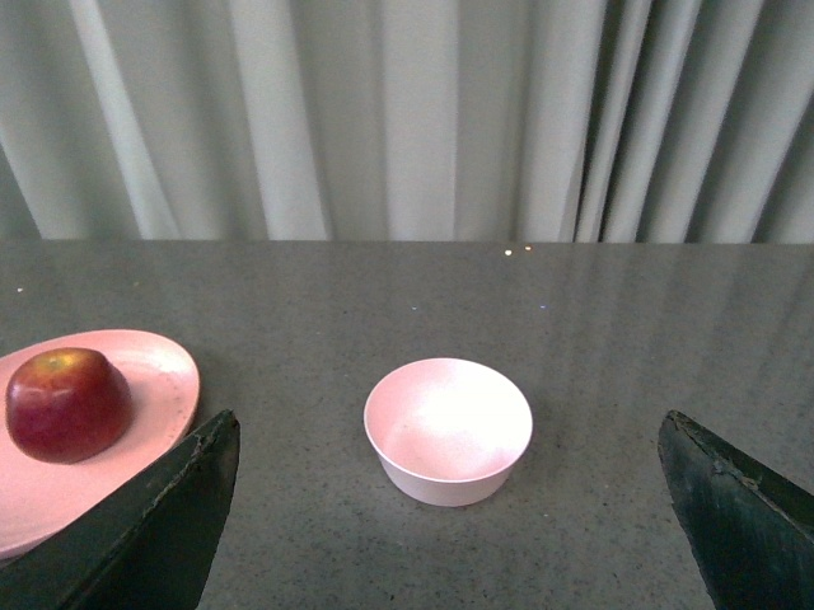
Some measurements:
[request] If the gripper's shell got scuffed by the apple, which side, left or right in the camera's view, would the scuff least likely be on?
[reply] right
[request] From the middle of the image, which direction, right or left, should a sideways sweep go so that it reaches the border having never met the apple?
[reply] right
